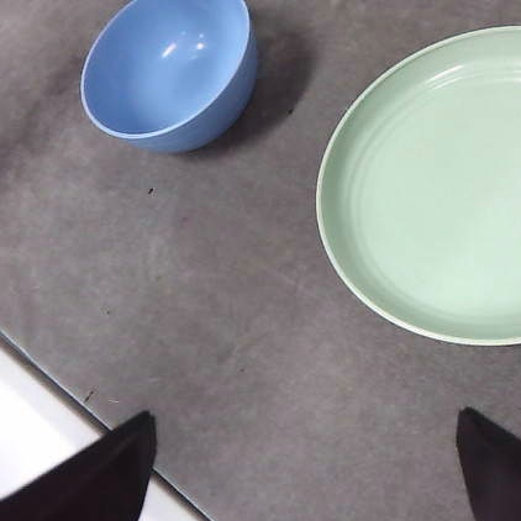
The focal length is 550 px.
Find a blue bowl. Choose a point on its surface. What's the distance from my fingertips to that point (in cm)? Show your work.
Where the fingertips would meet: pixel (310, 428), depth ≈ 12.3 cm
Blue bowl: pixel (168, 73), depth ≈ 45.7 cm
Forward = object depth − fingertip depth = 45.7 − 12.3 = 33.4 cm
Right of the fingertips ≈ -11.3 cm
Down from the fingertips ≈ -21.1 cm
Straight-line distance = √(forward² + right² + down²) = √(33.4² + (-11.3)² + (-21.1)²) = 41.1 cm
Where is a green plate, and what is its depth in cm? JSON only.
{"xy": [503, 179], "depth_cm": 33.4}
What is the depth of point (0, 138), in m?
0.51
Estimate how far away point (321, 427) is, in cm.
32.2
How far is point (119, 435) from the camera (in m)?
0.11
